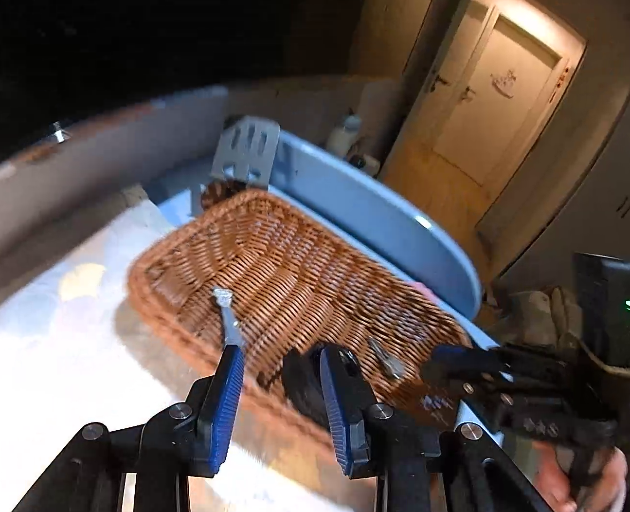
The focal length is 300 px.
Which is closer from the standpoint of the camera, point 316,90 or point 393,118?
point 316,90

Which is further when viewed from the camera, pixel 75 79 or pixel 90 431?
pixel 75 79

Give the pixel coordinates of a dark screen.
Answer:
[46, 64]

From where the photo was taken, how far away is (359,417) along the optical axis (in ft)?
0.269

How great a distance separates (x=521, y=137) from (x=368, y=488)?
12.133ft

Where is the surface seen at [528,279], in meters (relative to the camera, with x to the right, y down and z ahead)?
(1.420, 0.126, 1.616)

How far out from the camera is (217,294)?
0.257 meters

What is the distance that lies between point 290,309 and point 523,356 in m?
0.216

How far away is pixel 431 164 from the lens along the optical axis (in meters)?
2.973

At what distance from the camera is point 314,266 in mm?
321

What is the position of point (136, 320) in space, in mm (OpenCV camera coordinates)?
(-162, 58, 235)

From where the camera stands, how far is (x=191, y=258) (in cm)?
25.4

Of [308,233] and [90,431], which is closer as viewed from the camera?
[90,431]

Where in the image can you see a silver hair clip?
(225,315)

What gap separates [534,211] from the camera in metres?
1.629

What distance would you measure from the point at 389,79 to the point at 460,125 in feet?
9.837

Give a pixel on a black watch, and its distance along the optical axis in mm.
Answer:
(304, 386), 183 mm

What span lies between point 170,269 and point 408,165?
109.52 inches

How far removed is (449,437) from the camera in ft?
0.238

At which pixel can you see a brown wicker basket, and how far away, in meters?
[290,278], 0.319 meters

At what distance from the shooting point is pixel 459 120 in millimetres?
2983
